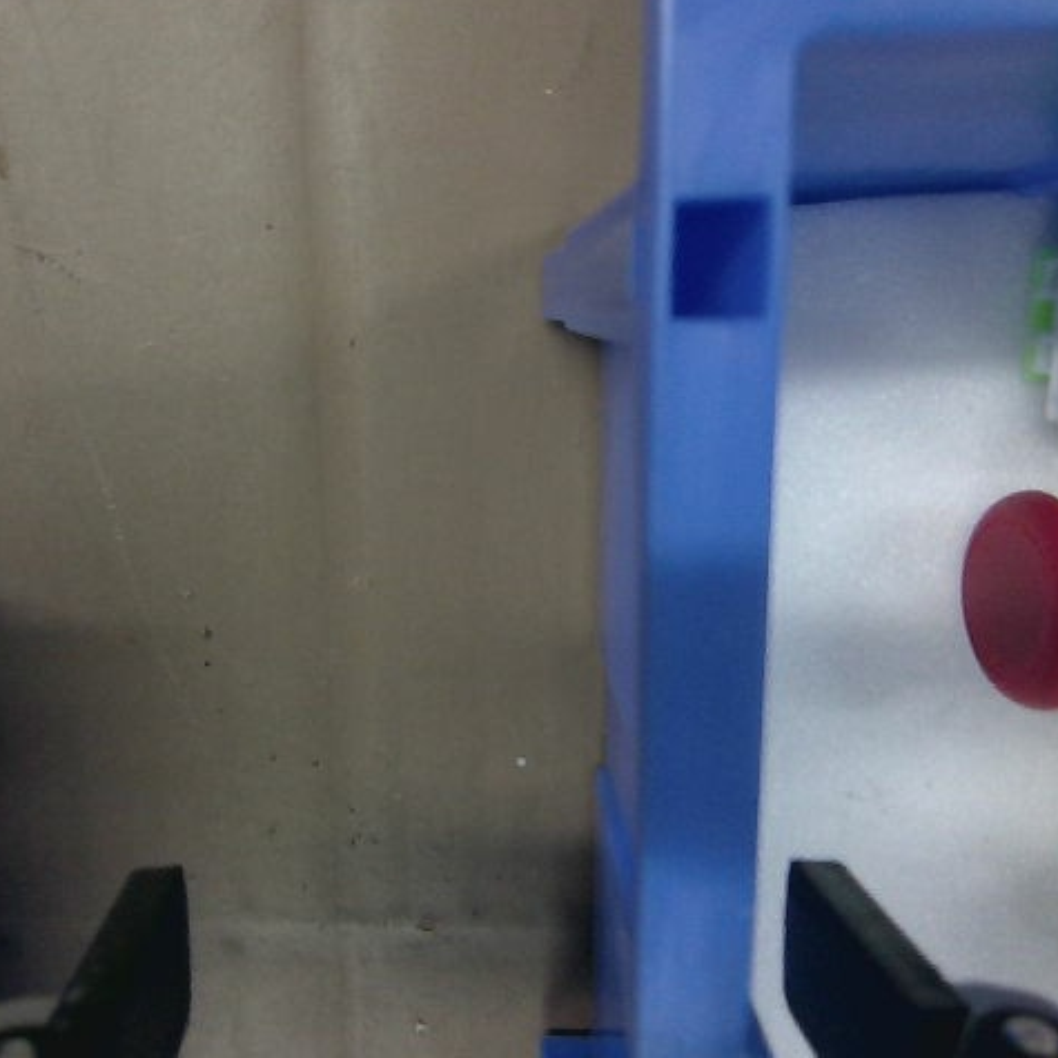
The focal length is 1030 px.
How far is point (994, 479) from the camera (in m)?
0.219
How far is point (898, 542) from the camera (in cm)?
22.2
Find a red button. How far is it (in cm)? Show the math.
Pixel: (1034, 593)
Edges: (1036, 491), (1036, 709)
Size in pixels = 709 - 491 = 218 px
True size: about 4.4 cm
Distance = focal length * true size / size in pixels = 1030 * 4.4 / 218 = 20.8 cm
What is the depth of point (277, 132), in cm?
21.6
